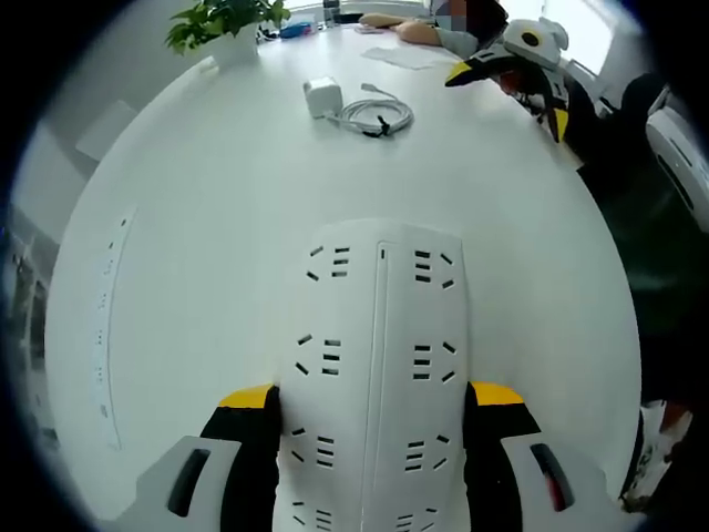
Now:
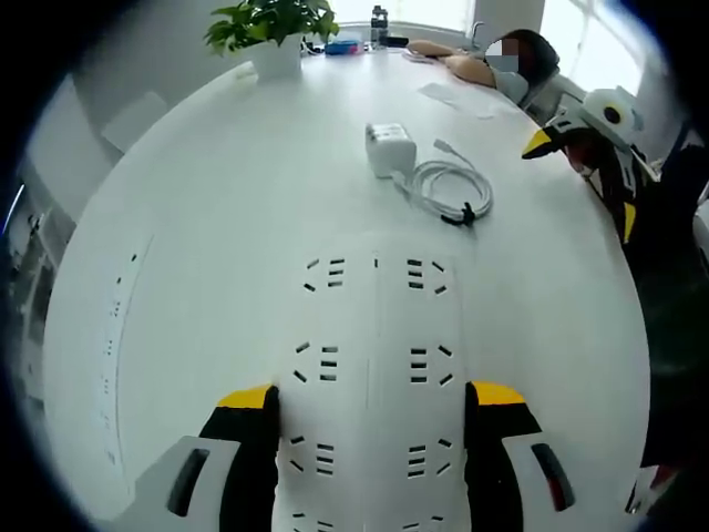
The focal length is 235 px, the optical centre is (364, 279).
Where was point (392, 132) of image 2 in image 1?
[324, 82]
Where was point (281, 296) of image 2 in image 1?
[240, 202]
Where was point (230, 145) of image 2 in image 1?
[201, 123]
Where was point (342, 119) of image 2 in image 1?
[291, 86]
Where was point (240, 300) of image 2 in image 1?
[210, 213]
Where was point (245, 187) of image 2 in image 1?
[214, 146]
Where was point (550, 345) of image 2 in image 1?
[477, 213]
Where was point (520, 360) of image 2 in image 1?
[443, 222]
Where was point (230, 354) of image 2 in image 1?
[201, 251]
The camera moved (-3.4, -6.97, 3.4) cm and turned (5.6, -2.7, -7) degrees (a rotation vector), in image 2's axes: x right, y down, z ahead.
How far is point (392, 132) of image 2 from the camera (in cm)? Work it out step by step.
In image 1: (324, 82)
Lens distortion: too large to triangulate
Depth: about 16.6 cm
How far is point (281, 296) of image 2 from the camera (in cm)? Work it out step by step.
In image 1: (240, 202)
Lens distortion: too large to triangulate
Depth: about 14.3 cm
